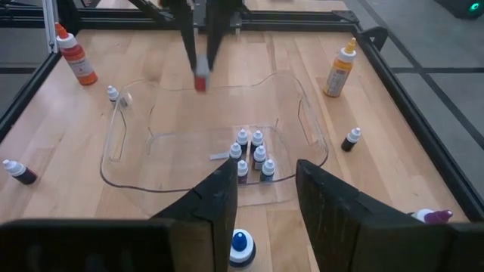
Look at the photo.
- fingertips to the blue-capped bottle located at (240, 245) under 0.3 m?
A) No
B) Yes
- B) Yes
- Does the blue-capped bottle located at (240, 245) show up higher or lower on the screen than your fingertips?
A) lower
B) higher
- A) lower
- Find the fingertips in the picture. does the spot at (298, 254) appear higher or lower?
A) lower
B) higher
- A) lower
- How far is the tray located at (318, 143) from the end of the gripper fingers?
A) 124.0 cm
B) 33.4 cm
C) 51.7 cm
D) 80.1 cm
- B) 33.4 cm
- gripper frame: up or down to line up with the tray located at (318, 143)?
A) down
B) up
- A) down
